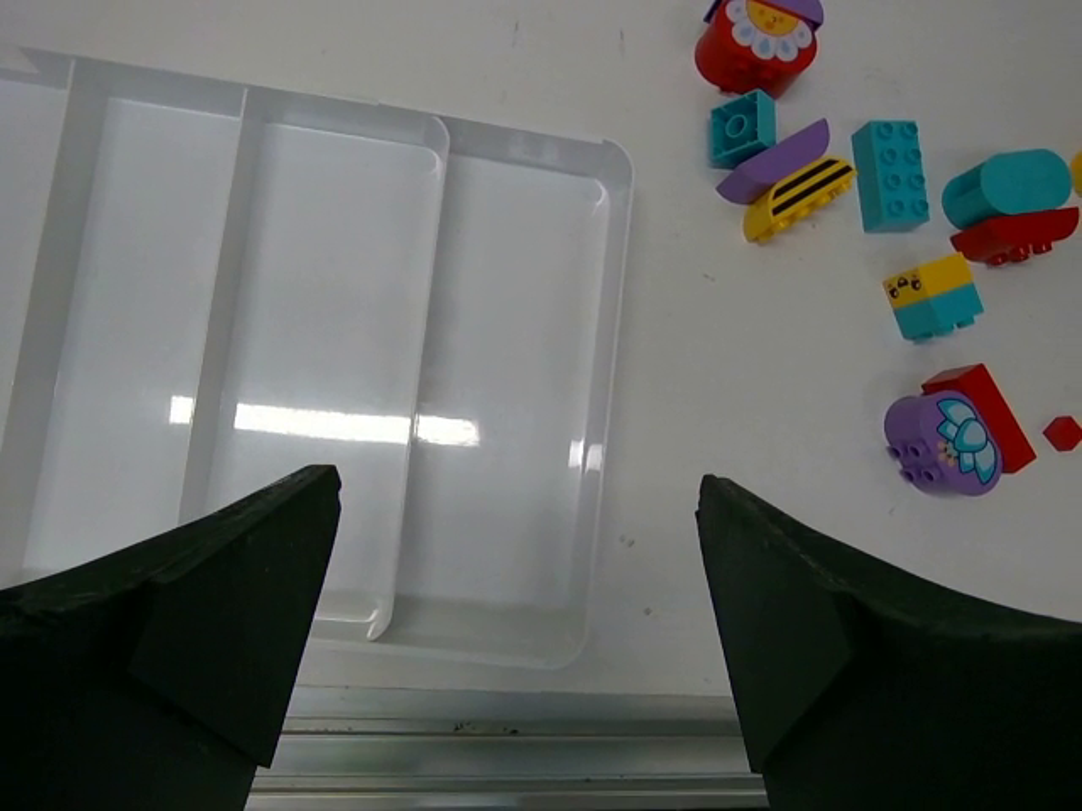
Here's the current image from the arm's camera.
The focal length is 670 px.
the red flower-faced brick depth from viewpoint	374 mm
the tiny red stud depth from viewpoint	408 mm
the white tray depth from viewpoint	363 mm
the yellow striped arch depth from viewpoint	370 mm
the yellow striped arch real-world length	68 mm
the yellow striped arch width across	24 mm
